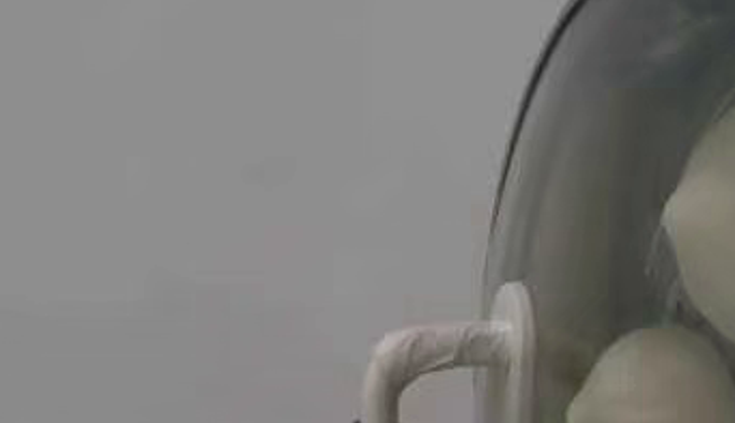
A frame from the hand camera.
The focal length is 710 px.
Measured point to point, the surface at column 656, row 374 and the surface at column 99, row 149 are 42.4 cm apart.
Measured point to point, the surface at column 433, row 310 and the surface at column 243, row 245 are 15.4 cm apart.
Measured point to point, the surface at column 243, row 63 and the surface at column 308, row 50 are 5.0 cm apart.
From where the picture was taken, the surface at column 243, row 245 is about 53.3 cm away.
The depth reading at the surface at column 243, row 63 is 54.7 cm.
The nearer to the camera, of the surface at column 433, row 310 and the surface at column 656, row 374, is the surface at column 656, row 374.
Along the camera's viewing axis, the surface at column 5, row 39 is 52.3 cm out.
